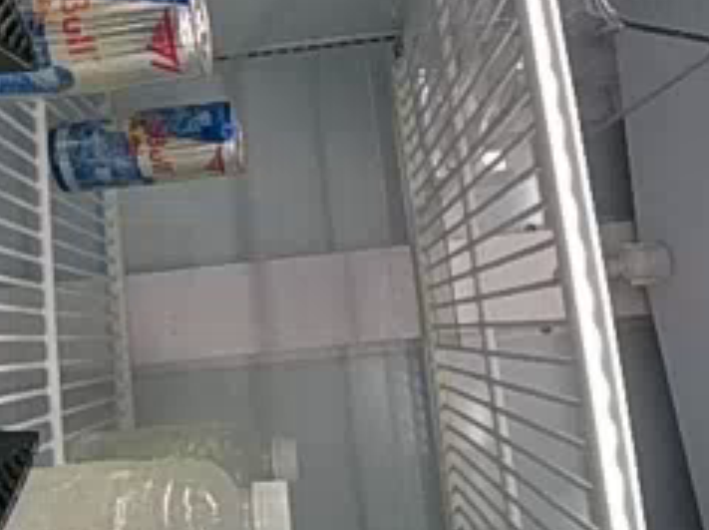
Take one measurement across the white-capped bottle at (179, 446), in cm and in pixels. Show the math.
Real size ≈ 14.7 cm
Endpoints: (87, 434), (298, 463)
Size in the image = sqrt((298 - 87)^2 + (463 - 434)^2) = 213 px
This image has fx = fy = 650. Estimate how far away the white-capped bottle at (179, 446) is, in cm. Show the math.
Distance = focal length * real size / size in the image = 650 * 14.7 / 213 = 44.9 cm
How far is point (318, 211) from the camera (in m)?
0.608
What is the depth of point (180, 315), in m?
0.596
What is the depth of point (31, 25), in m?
0.298
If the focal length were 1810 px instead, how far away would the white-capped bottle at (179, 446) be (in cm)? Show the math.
Distance = focal length * real size / size in the image = 1810 * 14.7 / 213 = 124.9 cm
